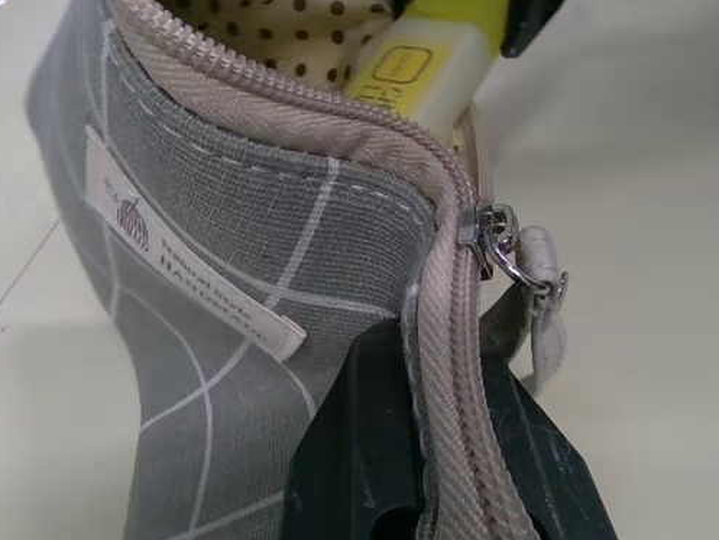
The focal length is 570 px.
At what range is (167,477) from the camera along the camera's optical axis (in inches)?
5.59

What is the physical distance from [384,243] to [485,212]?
0.056ft

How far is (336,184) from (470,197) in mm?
20

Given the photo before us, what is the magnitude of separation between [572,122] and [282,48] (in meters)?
0.096

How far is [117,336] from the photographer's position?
7.62 inches

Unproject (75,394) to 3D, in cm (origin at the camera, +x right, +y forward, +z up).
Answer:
(-9.3, 18.4, -4.1)

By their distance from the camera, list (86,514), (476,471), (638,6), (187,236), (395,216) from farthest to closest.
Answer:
(638,6) → (86,514) → (187,236) → (395,216) → (476,471)

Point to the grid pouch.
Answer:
(209, 301)

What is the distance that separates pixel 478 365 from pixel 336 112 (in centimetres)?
3.9

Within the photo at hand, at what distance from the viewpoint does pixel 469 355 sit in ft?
0.220

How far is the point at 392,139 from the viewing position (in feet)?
0.260

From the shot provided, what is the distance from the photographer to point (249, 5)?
149mm

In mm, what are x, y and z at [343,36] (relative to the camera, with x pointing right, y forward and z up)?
(-4, 152, 61)

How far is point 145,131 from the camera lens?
0.095 meters

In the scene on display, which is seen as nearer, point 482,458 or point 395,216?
point 482,458

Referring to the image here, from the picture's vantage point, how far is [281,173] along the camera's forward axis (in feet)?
0.278

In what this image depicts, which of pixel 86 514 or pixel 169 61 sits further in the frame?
pixel 86 514

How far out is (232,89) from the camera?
8.0 cm
